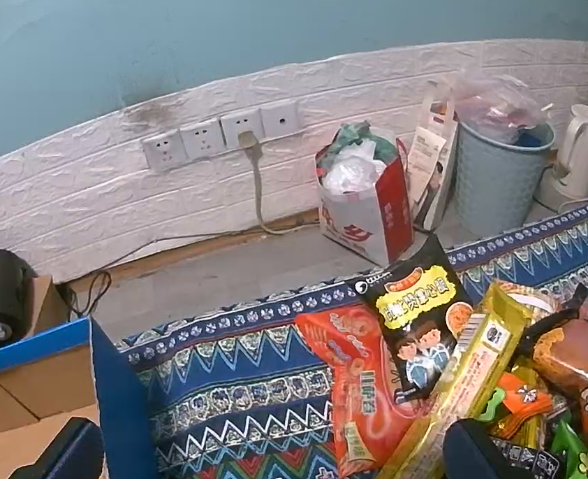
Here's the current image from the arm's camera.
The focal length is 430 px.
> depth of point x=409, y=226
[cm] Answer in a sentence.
The camera is separated from point x=409, y=226 by 93 centimetres.
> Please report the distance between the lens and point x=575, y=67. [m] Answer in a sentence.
Along the camera's viewing axis, point x=575, y=67 is 0.98 metres out.
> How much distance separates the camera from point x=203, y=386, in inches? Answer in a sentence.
Point x=203, y=386 appears at a camera distance of 14 inches.
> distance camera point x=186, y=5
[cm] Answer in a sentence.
Point x=186, y=5 has a depth from the camera of 69 centimetres.
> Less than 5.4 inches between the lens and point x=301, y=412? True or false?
False.
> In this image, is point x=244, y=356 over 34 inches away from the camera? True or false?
False.
